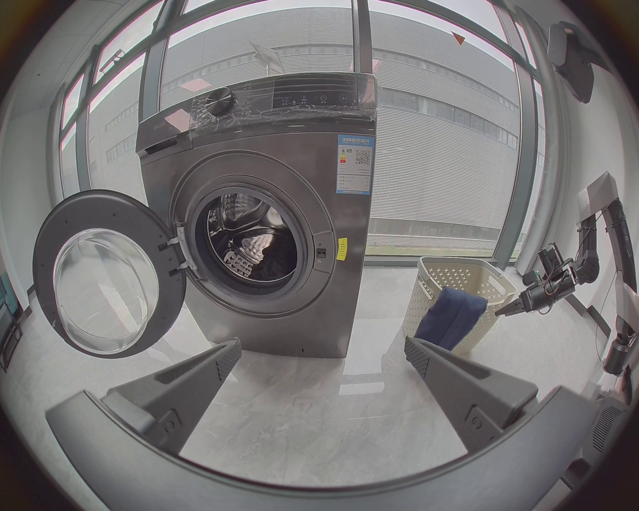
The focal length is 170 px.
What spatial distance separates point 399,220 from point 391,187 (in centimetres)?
24.5

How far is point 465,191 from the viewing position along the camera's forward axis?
101.6cm

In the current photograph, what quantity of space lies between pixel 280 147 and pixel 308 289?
335mm

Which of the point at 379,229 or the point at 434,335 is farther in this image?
the point at 379,229

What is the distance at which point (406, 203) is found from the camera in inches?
42.96

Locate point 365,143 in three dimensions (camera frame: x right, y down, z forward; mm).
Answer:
(84, -203, 278)

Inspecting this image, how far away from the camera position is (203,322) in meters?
0.554

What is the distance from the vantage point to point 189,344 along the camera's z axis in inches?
23.82

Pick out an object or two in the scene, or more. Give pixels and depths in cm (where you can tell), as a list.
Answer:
- grey washing machine (266, 220)
- dark blue cloth (451, 315): 39.4 cm
- cream laundry basket (465, 274): 63.1 cm

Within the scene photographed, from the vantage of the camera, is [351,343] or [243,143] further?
[351,343]

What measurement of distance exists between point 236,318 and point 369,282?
0.791 meters

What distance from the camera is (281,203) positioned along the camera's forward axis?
1.132ft

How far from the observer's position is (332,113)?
248 millimetres

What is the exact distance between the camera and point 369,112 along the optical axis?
24.1cm

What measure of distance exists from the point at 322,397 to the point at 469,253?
5.271 ft

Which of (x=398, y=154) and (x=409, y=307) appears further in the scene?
(x=398, y=154)

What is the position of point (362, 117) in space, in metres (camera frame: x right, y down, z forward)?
(0.075, -0.241, 0.251)

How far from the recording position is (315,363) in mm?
595
